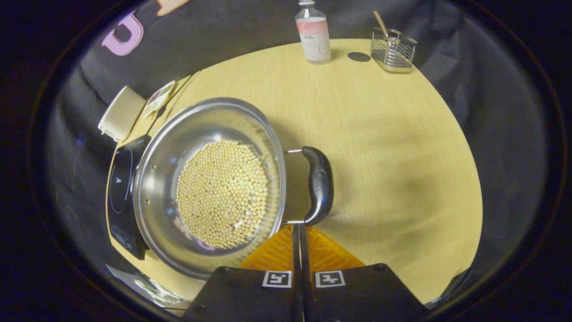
shallower of the spot at (250, 50) and the spot at (207, 218): spot at (207, 218)
measured depth of the spot at (216, 204) (cm): 23
the spot at (243, 156) camera range (cm): 24
real distance the spot at (243, 156) to the spot at (345, 168) (cm): 15
